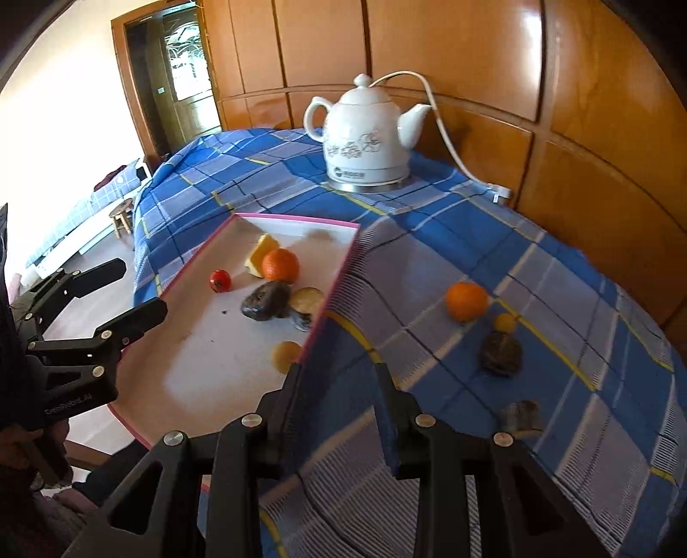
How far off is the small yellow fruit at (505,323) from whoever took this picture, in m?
0.218 m
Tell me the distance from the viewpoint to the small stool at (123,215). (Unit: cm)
140.2 cm
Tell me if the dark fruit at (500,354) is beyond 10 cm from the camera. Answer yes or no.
yes
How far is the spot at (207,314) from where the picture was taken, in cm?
26.7 cm
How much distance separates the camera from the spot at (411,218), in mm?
345 mm
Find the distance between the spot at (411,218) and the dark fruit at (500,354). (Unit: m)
0.224 m
